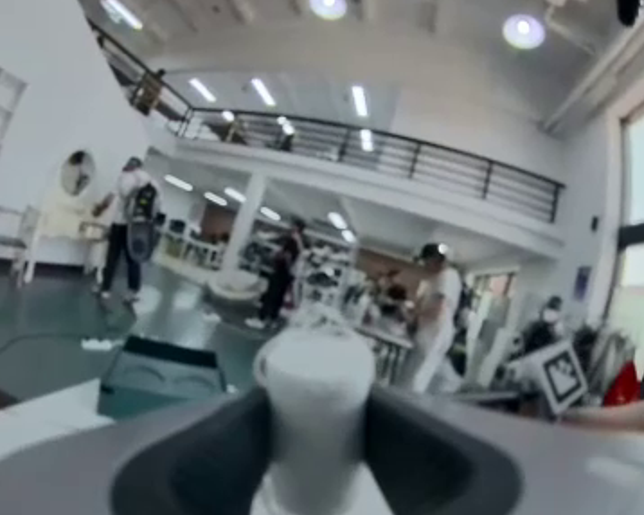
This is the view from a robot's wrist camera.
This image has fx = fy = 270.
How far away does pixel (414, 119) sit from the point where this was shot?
It's 431.2 centimeters away.
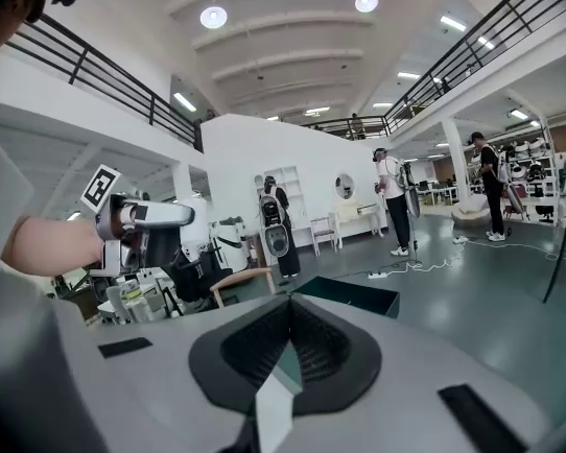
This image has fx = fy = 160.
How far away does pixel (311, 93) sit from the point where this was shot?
It's 554.5 centimeters away.
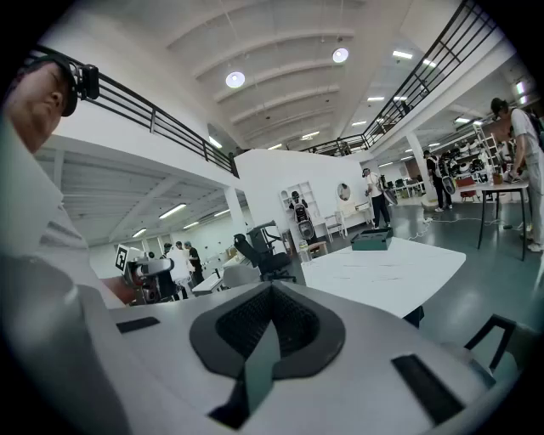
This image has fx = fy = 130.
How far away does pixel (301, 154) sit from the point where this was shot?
It's 370.9 centimeters away.
